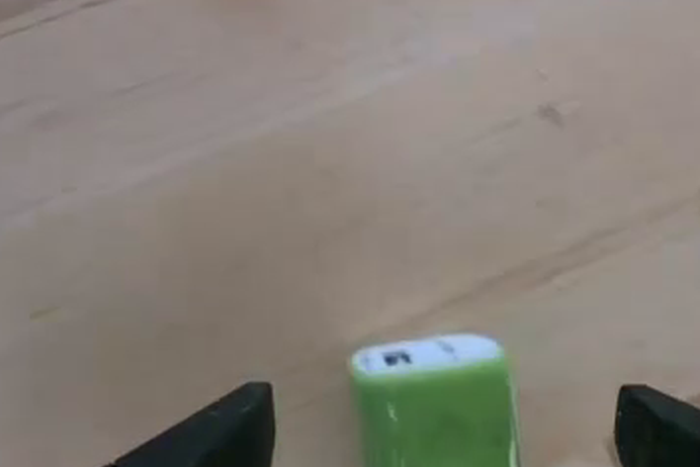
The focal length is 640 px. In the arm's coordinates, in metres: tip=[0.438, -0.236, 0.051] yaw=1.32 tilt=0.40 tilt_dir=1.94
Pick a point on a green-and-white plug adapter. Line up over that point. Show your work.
Green-and-white plug adapter: pixel (436, 446)
Where the gripper would land: (441, 415)
Error right in the image ≈ -0.002 m
Error up in the image ≈ -0.005 m
Image right, in the arm's axes = (cos(yaw), sin(yaw)) = (cos(1.32), sin(1.32)) = (0.248, 0.969)
Image up, in the arm's axes = (-sin(yaw), cos(yaw)) = (-0.969, 0.248)
Move = error right × image right + error up × image up = -0.002 × (0.248, 0.969) + (-0.005) × (-0.969, 0.248) = (0.004, -0.003) m
Goal = tip + move = (0.438, -0.236) + (0.004, -0.003) = (0.442, -0.239) m
Distance to move = √(0.004² + (-0.003)²) = 0.005 m
Lined up to begin with (within 0.02 m)? 0.005 < 0.02, so yes
